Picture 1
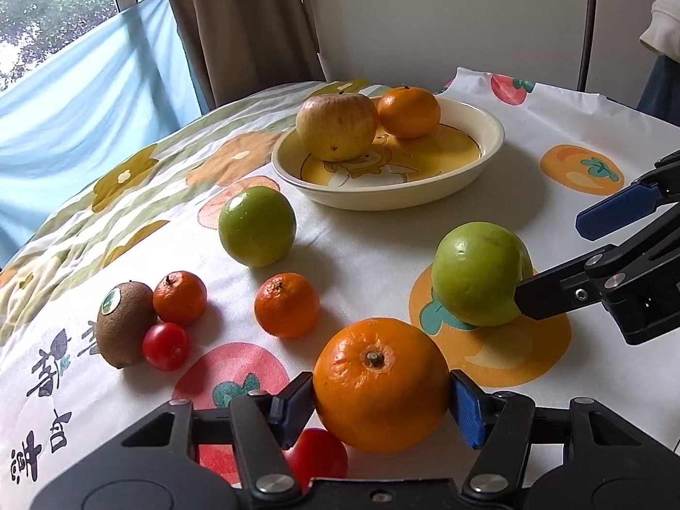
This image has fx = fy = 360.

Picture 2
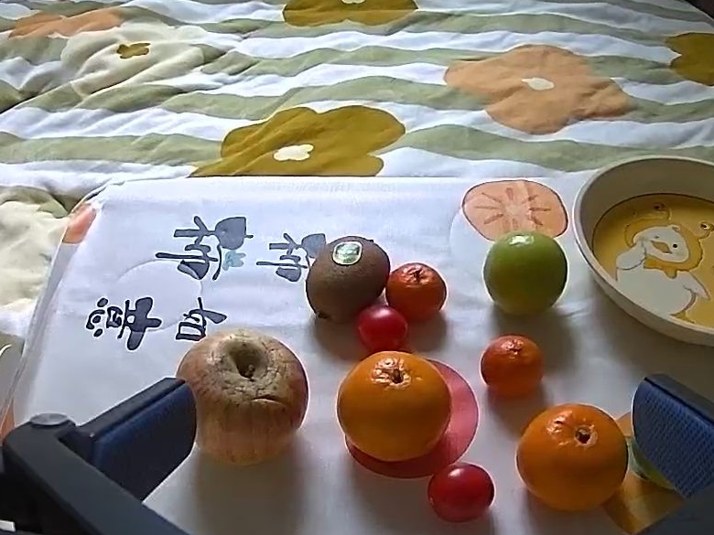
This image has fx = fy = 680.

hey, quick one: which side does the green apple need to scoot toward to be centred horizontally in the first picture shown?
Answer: left
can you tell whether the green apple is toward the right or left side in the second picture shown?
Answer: right
